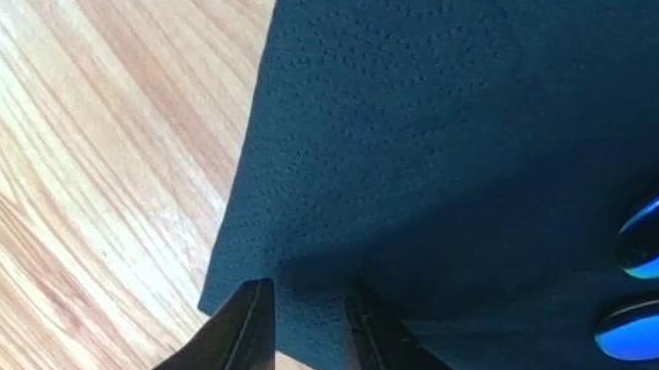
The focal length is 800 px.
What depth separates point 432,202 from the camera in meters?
0.132

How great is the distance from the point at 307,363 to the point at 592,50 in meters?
0.086

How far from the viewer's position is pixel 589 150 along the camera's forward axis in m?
0.119

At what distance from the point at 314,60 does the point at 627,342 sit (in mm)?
69

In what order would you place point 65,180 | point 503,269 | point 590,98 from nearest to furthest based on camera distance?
point 590,98 < point 503,269 < point 65,180

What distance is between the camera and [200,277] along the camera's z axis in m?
0.166

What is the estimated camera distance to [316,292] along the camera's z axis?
0.500ft

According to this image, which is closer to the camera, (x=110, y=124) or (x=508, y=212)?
(x=508, y=212)

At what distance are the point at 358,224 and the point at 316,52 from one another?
0.102ft

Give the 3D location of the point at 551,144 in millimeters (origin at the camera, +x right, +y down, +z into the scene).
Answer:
(33, -6, 121)

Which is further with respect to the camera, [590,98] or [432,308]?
[432,308]

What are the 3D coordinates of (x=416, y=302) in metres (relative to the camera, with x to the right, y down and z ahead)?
(0.016, 0.022, 0.146)

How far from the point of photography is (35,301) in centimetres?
19.3

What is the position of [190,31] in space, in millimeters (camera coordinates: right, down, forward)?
(-24, -26, 136)

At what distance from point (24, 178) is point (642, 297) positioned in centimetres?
12.5

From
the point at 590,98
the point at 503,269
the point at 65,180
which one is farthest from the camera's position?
the point at 65,180

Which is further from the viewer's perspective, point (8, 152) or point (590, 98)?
point (8, 152)

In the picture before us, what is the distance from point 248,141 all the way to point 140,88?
0.023 metres

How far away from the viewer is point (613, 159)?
119mm

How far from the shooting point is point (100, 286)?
180mm

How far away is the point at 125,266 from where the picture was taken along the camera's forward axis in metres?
0.173

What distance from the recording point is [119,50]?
0.144 meters

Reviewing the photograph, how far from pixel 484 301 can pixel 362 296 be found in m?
0.022
